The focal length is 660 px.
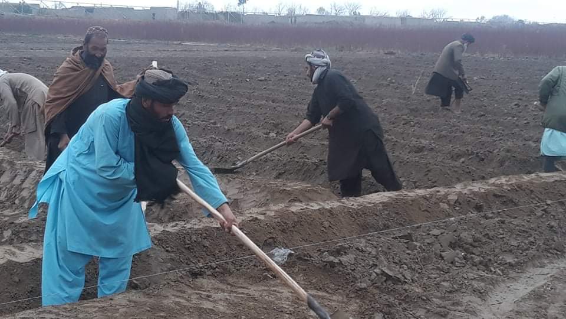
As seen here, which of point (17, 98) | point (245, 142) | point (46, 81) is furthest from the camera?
point (46, 81)

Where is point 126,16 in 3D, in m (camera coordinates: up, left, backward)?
(10.46, 11.45, -48.09)

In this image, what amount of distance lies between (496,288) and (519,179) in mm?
2235

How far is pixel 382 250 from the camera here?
4.46 m

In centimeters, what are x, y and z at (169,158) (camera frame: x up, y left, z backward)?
(1, 59, -339)

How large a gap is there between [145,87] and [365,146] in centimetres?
308

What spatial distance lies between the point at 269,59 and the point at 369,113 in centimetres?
1429

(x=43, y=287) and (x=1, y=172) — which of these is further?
(x=1, y=172)

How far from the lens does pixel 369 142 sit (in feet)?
19.3

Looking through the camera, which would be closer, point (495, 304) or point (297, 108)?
point (495, 304)

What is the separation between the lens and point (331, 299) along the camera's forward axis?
3945mm

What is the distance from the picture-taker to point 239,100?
11.9m

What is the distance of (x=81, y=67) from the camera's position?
4898mm

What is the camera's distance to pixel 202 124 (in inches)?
389

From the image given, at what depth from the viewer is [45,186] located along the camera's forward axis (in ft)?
12.0

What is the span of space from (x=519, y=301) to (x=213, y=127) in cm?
630

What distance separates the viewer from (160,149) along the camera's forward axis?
3340 millimetres

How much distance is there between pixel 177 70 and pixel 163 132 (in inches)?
525

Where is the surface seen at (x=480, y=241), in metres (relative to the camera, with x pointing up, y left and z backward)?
(-0.60, -1.44, -4.80)

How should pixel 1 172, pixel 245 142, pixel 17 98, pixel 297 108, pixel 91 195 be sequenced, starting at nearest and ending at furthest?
pixel 91 195 → pixel 17 98 → pixel 1 172 → pixel 245 142 → pixel 297 108

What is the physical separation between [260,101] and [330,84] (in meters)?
6.00

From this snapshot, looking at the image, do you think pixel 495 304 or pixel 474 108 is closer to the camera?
pixel 495 304

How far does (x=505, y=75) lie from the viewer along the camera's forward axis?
1605cm
